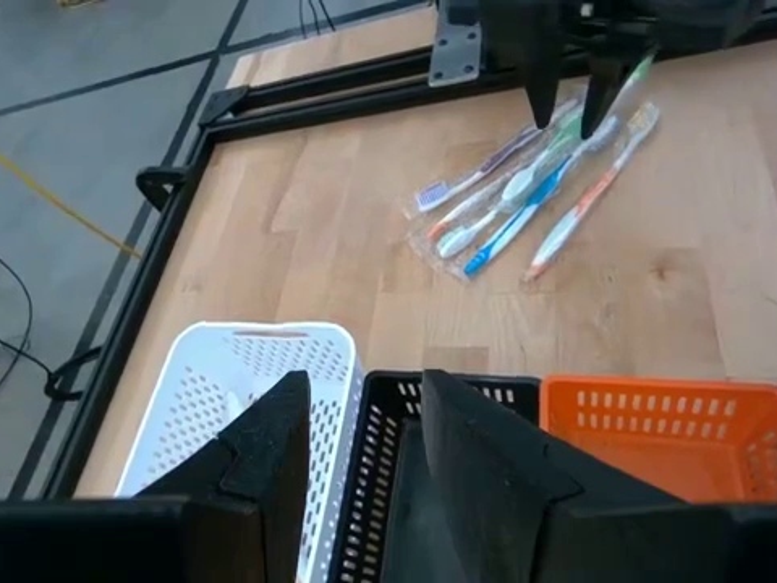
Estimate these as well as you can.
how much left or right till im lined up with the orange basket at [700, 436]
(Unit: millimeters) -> Approximately 211 mm to the right.
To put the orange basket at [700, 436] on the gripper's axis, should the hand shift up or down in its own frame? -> Move the gripper down.
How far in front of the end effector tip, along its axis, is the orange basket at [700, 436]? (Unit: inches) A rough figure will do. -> 6 in along the approach axis.
